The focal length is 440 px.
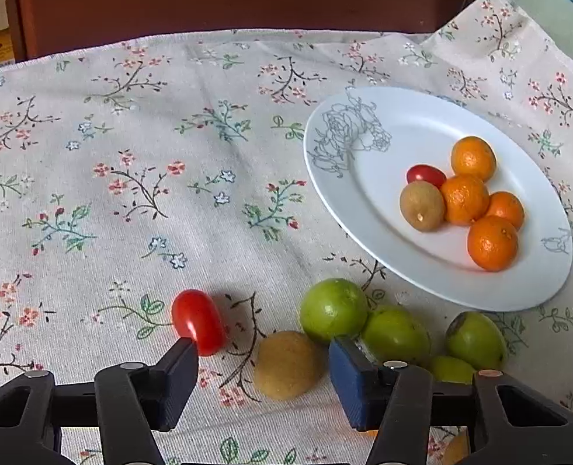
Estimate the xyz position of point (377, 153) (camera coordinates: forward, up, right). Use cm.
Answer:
(29.2, 5.4, 6.3)

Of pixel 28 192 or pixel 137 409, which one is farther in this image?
pixel 28 192

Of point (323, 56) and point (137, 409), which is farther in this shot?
point (323, 56)

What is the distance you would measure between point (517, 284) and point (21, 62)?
402 millimetres

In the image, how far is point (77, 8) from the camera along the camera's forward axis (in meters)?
0.278

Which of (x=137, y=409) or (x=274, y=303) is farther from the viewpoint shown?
(x=274, y=303)

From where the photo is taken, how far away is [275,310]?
8.10 inches

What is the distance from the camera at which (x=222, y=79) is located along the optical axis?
314mm

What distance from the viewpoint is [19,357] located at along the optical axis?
162 millimetres

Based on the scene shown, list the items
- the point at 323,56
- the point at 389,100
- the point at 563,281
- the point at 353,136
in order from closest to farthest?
the point at 563,281
the point at 353,136
the point at 389,100
the point at 323,56

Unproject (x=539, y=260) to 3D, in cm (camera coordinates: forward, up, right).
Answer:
(25.1, -1.8, 16.6)

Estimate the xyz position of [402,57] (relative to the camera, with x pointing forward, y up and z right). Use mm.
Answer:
(397, 173, 116)

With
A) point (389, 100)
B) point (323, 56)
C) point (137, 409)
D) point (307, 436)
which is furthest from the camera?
point (323, 56)

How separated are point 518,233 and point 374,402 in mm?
224

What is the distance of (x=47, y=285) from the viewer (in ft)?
0.617

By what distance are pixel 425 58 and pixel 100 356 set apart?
1.278ft

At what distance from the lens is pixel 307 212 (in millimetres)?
251

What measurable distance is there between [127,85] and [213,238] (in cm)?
15.5

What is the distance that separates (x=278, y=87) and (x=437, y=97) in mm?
136

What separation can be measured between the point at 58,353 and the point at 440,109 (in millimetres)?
325

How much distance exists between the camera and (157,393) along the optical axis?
9.8cm

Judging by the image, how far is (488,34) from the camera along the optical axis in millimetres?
378

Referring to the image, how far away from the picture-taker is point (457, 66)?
16.67 inches
